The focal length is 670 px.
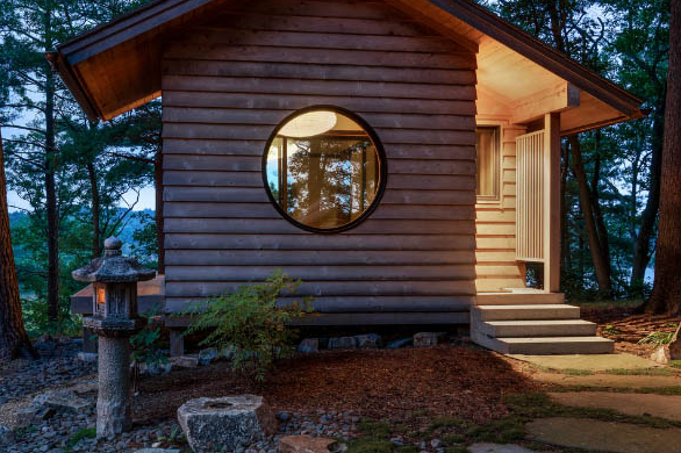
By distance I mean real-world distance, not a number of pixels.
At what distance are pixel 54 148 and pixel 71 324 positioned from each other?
6.47 m

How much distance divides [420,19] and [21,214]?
56.7ft

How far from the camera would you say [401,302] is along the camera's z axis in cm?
777

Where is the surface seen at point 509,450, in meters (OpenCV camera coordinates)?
(1.09, 1.44, 4.23)

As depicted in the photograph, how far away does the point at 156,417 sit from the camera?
4925 mm

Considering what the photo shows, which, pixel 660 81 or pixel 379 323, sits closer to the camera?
pixel 379 323

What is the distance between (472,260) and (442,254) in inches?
16.2

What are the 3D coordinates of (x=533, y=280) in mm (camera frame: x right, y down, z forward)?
(5898, 1668, 20271)

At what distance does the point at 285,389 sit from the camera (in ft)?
18.3

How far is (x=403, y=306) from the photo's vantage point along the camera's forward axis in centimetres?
777

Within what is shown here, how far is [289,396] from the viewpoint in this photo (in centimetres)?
538

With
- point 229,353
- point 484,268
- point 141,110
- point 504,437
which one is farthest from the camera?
point 141,110

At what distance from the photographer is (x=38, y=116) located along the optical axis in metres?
19.5

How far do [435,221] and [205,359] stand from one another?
306cm

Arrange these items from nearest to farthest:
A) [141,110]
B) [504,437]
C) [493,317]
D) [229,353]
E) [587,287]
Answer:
[504,437] < [229,353] < [493,317] < [141,110] < [587,287]

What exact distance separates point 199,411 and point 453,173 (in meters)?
4.54

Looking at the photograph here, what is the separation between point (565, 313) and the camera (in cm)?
782

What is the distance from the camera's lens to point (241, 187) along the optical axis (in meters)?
7.45

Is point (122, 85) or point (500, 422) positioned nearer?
point (500, 422)

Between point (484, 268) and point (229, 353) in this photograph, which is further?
point (484, 268)

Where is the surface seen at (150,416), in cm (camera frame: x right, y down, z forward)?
(-142, 143, 496)

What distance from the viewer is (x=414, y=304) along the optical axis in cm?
779

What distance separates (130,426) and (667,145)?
7.86 metres
